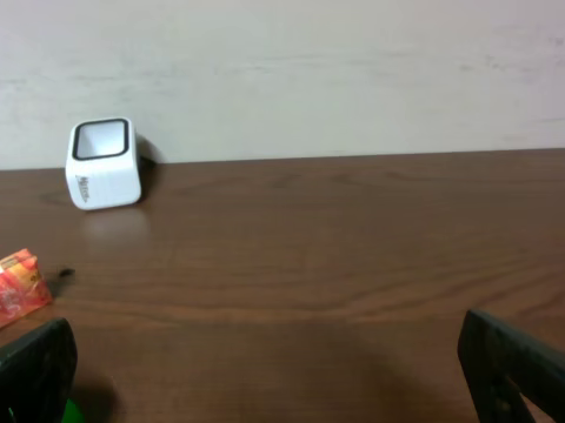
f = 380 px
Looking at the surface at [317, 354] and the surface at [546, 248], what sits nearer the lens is the surface at [317, 354].
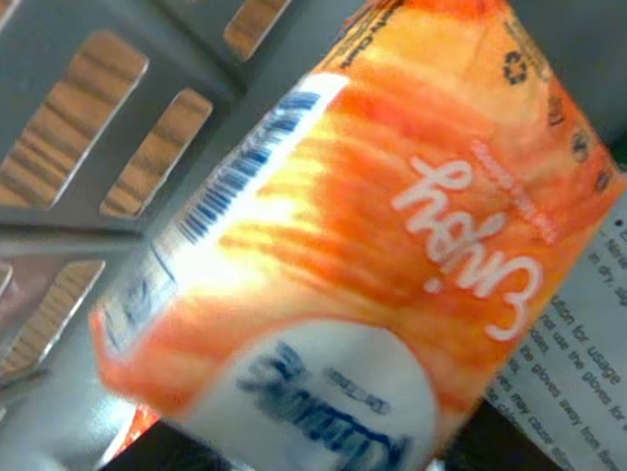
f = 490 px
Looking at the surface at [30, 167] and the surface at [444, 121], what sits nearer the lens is the surface at [444, 121].
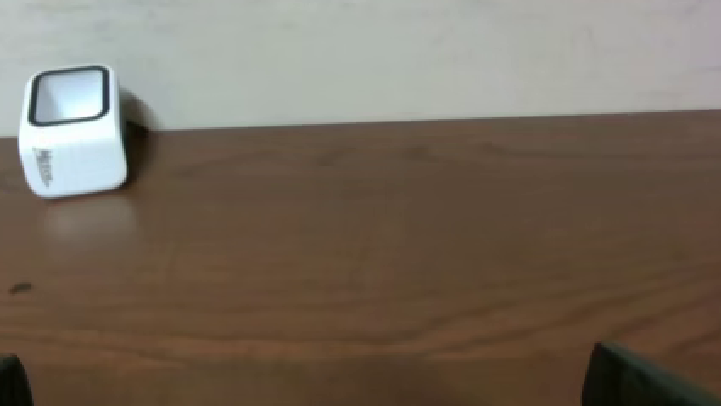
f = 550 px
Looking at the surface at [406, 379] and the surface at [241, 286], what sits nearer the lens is the surface at [406, 379].
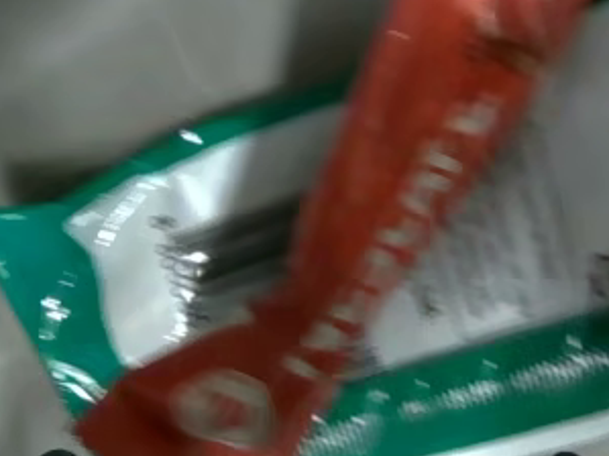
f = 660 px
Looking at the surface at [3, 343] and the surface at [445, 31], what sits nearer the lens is the surface at [445, 31].
